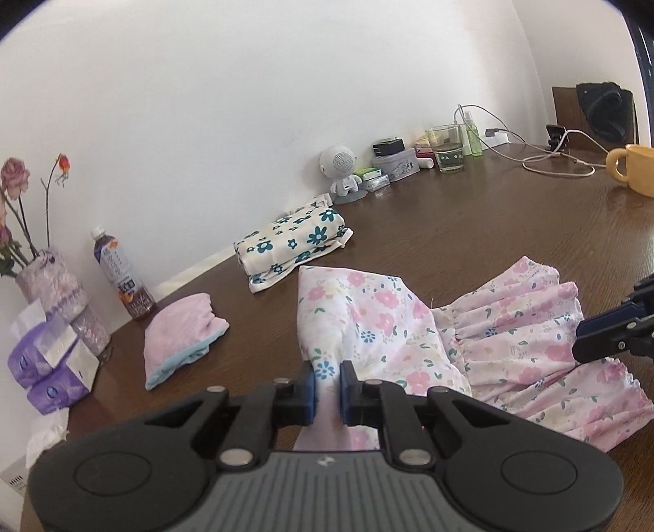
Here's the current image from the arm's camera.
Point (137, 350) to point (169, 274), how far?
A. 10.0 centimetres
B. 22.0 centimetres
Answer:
B
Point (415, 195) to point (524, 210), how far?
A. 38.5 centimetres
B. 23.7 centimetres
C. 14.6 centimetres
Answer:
B
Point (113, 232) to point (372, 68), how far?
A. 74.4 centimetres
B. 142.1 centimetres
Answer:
A
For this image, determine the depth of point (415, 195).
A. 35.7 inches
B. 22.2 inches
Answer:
B
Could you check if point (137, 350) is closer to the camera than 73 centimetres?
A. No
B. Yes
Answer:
B
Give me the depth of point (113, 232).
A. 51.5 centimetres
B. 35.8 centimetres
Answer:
A
